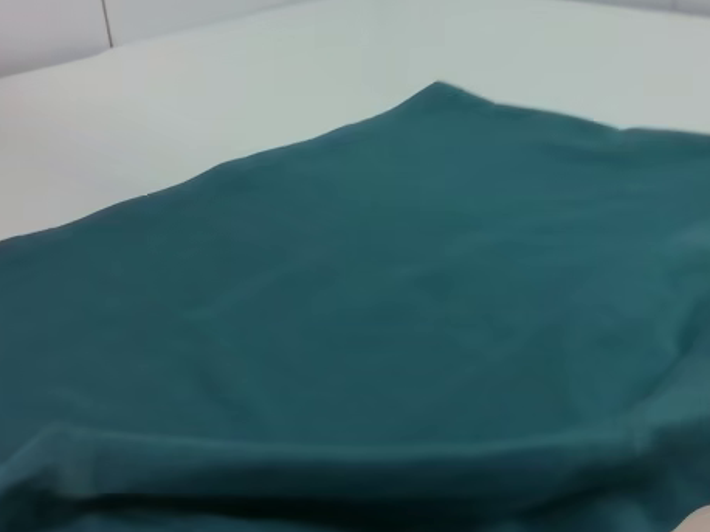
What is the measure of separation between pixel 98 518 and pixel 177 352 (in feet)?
0.366

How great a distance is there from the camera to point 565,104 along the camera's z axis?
2.272ft

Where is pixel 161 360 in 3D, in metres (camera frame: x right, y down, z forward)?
(-0.082, 0.040, 0.401)

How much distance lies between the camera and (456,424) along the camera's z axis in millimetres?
344

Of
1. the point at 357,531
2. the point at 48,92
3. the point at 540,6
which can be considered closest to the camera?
the point at 357,531

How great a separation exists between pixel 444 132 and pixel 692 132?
15.6 centimetres

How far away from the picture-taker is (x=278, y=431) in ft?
1.137

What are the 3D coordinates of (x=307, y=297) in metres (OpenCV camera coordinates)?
(-0.022, 0.015, 0.444)

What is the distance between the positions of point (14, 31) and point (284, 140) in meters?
0.381

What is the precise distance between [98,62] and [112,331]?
55.3 centimetres

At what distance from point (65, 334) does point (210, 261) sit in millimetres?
87

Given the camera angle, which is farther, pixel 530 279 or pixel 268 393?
pixel 530 279

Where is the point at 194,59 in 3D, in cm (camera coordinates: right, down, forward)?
(-15.3, -19.7, 90.1)

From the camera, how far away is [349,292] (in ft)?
1.462

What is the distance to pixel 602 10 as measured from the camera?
969 millimetres

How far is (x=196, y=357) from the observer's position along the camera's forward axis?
1.317 feet

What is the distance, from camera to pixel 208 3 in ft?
3.379

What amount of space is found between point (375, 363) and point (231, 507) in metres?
0.101

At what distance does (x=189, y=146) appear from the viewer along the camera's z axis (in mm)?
664

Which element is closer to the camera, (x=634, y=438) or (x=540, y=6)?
(x=634, y=438)

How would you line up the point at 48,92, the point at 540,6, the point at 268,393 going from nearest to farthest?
1. the point at 268,393
2. the point at 48,92
3. the point at 540,6

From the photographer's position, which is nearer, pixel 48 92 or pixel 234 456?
pixel 234 456

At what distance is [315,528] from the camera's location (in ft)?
0.969
